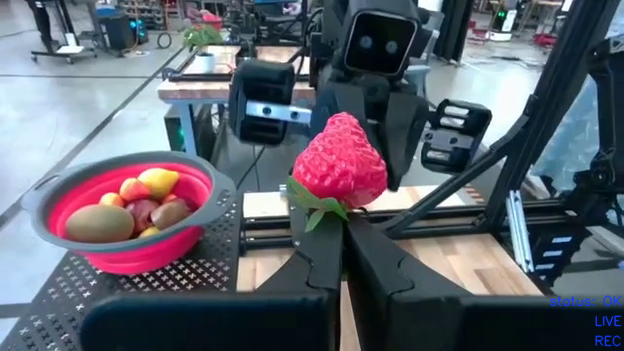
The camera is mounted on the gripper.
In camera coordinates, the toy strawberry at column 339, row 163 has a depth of 0.1 m.
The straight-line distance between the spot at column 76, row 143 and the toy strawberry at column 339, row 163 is 3.5 m.
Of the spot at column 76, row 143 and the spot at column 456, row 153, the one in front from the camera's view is the spot at column 456, row 153.
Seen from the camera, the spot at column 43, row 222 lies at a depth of 0.3 m.
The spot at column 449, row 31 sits 5.8 m from the camera.
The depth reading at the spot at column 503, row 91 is 4.6 m.
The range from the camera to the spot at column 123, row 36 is 5.2 m.
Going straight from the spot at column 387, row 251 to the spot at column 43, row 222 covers 0.4 m.
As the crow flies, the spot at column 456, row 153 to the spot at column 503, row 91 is 5.2 m.
